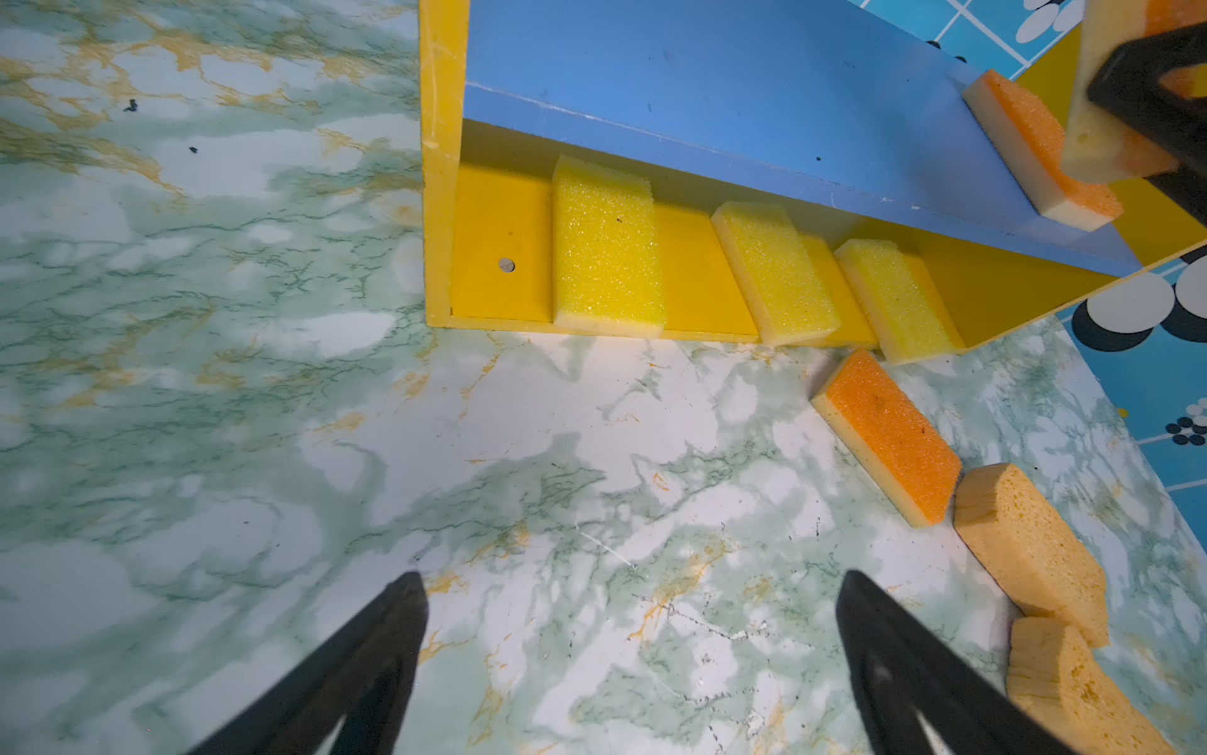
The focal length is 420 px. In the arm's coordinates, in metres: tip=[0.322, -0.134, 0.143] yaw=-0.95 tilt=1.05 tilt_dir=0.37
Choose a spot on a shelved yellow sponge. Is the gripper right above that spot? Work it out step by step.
Shelved yellow sponge: pixel (890, 284)
Where the gripper would land: (513, 608)
Gap right in the picture ≈ 0.306 m
Gap up in the picture ≈ 0.244 m
Picture right, in the arm's axes = (cos(yaw), sin(yaw)) = (cos(-0.95), sin(-0.95)) = (0.582, -0.813)
Picture up, in the arm's axes = (-sin(yaw), cos(yaw)) = (0.813, 0.582)
Move = gap right × picture right + gap up × picture up = 0.306 × (0.582, -0.813) + 0.244 × (0.813, 0.582) = (0.376, -0.107) m
Target = tip + move = (0.322, -0.134) + (0.376, -0.107) = (0.698, -0.241) m
Length of the move = √(0.376² + (-0.107)²) = 0.391 m
Lined up (within 0.02 m)? 0.391 ≥ 0.02, so no
